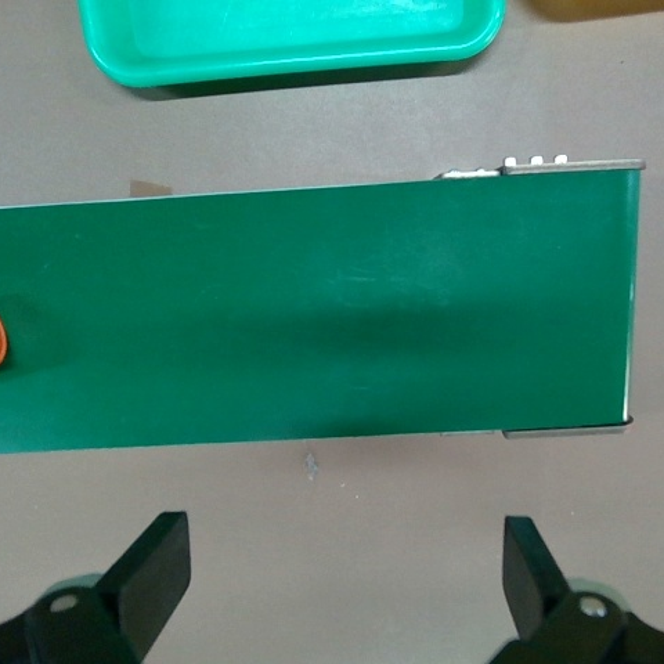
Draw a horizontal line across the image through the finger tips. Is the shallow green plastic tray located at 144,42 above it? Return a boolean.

True.

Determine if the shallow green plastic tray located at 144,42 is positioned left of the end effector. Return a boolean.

True

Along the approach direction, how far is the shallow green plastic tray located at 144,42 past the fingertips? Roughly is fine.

About 21cm.

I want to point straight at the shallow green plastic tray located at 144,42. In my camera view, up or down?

Up.

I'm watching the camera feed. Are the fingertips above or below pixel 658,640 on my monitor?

Above.

